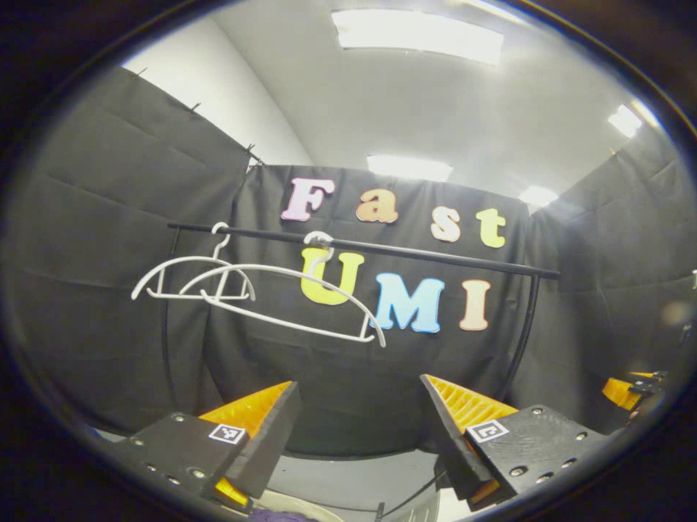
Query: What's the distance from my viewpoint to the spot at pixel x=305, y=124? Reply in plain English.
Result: The depth is 272 centimeters.
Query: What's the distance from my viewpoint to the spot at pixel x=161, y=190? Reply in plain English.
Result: The depth is 83 centimeters.
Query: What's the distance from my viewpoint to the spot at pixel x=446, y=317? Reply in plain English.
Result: The depth is 104 centimeters.
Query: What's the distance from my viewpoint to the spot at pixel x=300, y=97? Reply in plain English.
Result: The depth is 214 centimeters.
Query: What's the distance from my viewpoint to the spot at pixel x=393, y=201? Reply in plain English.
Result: The depth is 128 centimeters.
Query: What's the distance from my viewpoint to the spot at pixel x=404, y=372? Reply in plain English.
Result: The depth is 98 centimeters.
